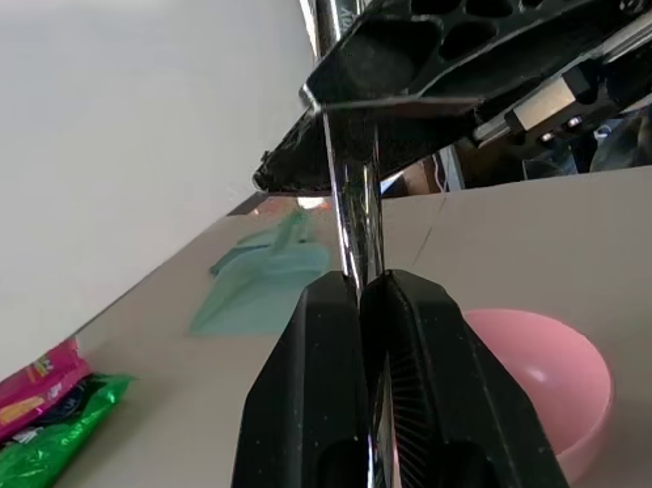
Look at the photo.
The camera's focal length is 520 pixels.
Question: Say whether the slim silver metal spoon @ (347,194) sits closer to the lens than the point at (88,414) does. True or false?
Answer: True

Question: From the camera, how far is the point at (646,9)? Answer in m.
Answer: 0.097 meters

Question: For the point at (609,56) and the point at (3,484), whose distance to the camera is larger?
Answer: The point at (3,484)

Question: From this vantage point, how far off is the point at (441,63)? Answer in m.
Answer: 0.092 meters

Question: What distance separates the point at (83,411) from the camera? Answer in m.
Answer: 0.423 meters

